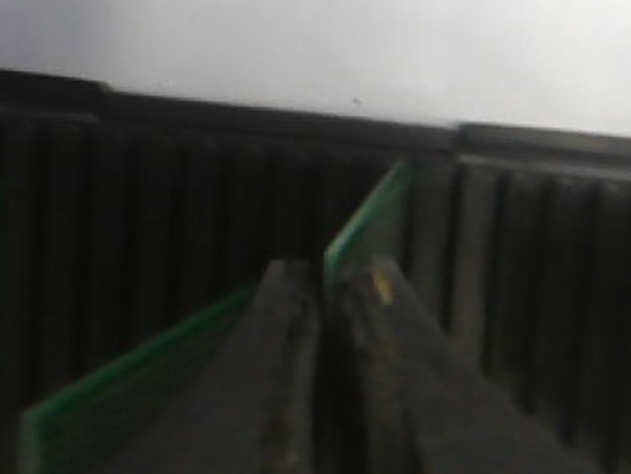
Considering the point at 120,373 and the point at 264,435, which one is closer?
the point at 264,435

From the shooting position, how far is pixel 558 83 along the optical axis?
221mm

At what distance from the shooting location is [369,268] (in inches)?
4.69

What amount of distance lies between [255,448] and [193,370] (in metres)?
0.098

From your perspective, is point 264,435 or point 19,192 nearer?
point 264,435

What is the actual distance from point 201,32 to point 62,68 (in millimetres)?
35

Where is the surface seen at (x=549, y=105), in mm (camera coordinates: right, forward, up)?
(57, 222, 32)

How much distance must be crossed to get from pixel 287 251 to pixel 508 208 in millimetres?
47

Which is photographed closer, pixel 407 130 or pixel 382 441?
pixel 382 441

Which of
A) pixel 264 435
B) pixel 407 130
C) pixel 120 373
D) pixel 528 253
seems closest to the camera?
pixel 264 435

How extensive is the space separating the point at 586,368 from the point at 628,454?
2.0 centimetres

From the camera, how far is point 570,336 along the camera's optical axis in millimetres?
196

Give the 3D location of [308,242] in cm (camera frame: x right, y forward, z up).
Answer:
(-0.2, 19.6, -0.1)

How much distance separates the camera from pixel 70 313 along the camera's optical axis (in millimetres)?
199

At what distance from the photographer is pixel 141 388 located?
15.6 centimetres

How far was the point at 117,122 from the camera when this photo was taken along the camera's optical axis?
198 millimetres

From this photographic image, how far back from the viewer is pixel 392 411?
8.6 cm

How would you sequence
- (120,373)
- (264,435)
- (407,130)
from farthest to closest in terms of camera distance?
(407,130) > (120,373) > (264,435)

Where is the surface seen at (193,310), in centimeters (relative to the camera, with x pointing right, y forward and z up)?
(-2.6, 19.8, -1.5)

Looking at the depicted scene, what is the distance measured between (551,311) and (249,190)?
6.8cm

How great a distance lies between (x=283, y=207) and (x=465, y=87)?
0.060 m

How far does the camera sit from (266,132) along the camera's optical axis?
0.692ft

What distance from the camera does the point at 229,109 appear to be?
221mm
